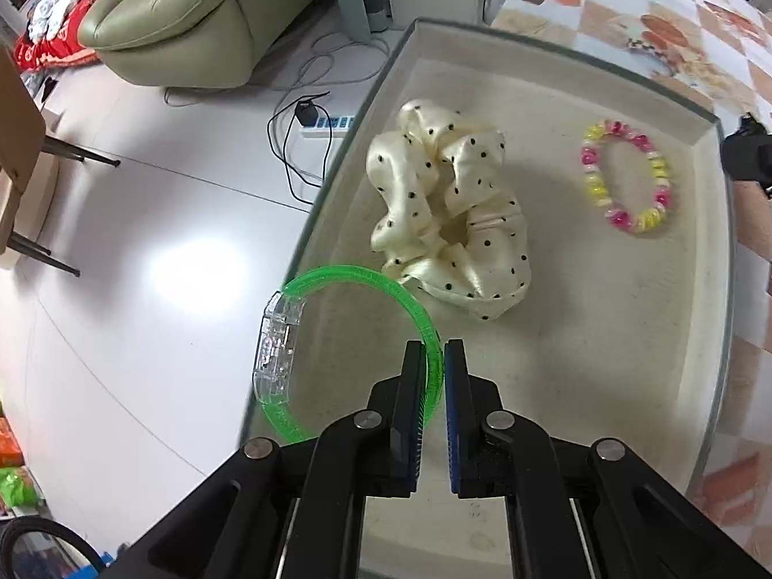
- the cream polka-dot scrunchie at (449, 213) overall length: 9 cm
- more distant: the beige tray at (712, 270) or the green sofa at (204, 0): the green sofa
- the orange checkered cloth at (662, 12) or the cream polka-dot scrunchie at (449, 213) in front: the cream polka-dot scrunchie
